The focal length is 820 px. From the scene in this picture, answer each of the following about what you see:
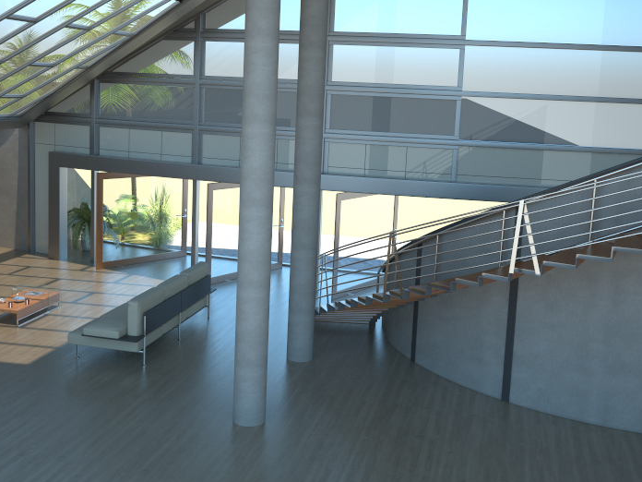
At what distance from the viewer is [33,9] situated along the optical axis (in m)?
11.2

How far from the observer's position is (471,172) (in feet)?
48.5

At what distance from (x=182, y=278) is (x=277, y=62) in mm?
4724

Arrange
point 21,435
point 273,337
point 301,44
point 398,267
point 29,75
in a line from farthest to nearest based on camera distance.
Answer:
point 29,75 → point 273,337 → point 301,44 → point 398,267 → point 21,435

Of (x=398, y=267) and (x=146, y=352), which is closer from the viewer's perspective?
(x=398, y=267)

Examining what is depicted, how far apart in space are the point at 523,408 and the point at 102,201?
9607 millimetres

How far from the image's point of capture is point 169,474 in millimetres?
8283

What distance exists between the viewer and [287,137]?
50.2ft

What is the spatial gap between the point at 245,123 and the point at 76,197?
11.8 m

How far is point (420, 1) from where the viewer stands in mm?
14357

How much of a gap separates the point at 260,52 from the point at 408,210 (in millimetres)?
18272

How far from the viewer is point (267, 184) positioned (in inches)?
355

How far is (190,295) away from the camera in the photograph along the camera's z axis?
1269 centimetres

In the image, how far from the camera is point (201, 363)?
1148 cm

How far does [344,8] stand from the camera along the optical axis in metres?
14.6

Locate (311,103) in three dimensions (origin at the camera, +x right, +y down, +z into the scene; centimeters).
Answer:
(-13, -186, 1102)

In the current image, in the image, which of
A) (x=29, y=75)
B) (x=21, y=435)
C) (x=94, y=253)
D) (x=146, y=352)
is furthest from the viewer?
(x=94, y=253)

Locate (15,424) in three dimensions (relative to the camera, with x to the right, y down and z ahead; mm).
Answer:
(-3423, 2045, 9247)

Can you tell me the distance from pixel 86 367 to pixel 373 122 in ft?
22.4

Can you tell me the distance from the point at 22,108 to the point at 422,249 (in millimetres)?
9111

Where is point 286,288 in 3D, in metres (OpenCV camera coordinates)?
(-0.67, 0.91, 15.80)

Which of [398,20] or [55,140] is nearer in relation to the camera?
[398,20]

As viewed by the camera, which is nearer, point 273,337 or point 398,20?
point 273,337
